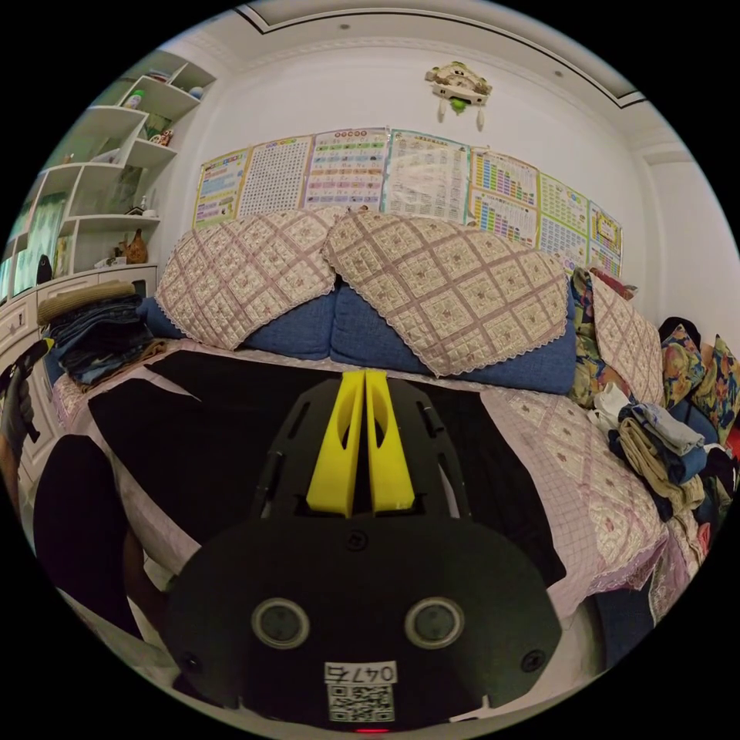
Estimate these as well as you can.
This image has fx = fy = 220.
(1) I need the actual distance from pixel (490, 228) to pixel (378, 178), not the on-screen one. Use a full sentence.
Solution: As the crow flies, pixel (490, 228) to pixel (378, 178) is 0.844 m.
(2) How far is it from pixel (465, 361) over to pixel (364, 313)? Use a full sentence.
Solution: Measured point to point, pixel (465, 361) and pixel (364, 313) are 0.463 m apart.
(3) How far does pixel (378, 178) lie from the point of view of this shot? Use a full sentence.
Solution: Pixel (378, 178) has a depth from the camera of 1.125 m.
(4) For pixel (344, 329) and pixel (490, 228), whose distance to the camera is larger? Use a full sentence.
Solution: Looking at pixel (344, 329) and pixel (490, 228), the one further back is pixel (490, 228).
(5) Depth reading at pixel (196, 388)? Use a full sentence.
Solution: Seen from the camera, pixel (196, 388) lies at a depth of 0.589 m.
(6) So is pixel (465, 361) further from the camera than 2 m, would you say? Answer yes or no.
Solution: no
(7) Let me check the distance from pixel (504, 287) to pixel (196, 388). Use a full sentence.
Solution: Between pixel (504, 287) and pixel (196, 388), the distance is 1.292 m.
